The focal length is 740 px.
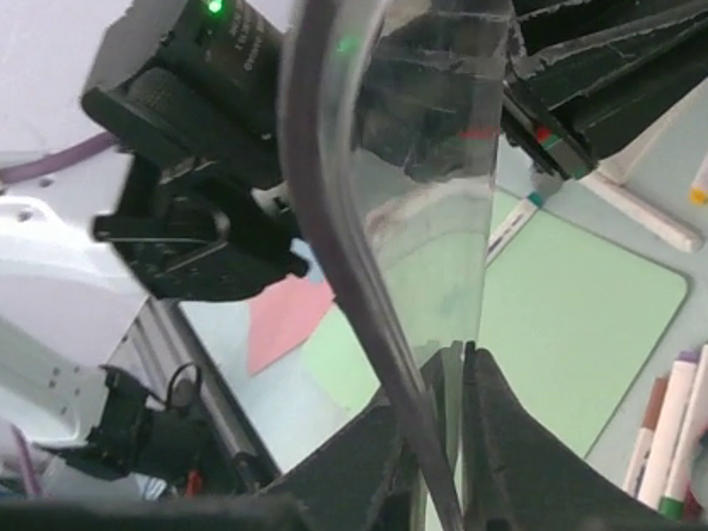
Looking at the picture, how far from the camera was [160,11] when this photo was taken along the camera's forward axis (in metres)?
0.268

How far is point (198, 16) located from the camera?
26.1 centimetres

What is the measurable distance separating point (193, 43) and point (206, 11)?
13 mm

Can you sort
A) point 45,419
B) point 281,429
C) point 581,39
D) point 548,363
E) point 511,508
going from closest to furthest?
1. point 511,508
2. point 581,39
3. point 548,363
4. point 45,419
5. point 281,429

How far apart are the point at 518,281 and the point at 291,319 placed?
0.278 meters

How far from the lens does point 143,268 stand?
0.348m

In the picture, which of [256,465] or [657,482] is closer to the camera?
[657,482]

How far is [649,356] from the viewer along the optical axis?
1.371 ft

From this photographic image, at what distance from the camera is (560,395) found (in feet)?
1.486

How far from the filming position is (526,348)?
49.0 centimetres

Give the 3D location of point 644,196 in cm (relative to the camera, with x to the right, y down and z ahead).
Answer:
(19.3, -4.6, 46.8)

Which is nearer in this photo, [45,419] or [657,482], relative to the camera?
[657,482]

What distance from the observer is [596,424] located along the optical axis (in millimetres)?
426

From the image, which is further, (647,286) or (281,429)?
(281,429)

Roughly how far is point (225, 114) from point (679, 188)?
12.09 inches

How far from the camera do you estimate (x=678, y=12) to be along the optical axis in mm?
210

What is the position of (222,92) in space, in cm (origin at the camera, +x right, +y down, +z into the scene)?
(-4.6, -6.2, 27.1)

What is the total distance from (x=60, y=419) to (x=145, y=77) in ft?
1.366

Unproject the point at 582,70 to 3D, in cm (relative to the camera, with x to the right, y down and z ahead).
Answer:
(7.1, -6.1, 22.2)

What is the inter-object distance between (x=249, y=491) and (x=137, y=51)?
47.2 centimetres

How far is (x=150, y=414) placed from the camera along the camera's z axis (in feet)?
2.317

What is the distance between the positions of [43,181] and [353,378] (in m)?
0.327

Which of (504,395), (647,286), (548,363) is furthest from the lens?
(548,363)
